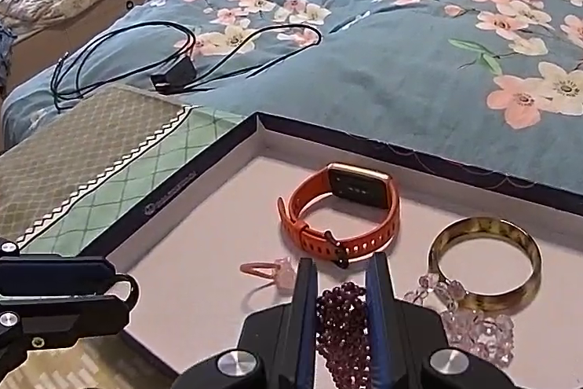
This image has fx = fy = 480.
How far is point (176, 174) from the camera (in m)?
0.305
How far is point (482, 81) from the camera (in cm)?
50.9
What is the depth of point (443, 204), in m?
0.291
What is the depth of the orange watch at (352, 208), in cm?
27.7
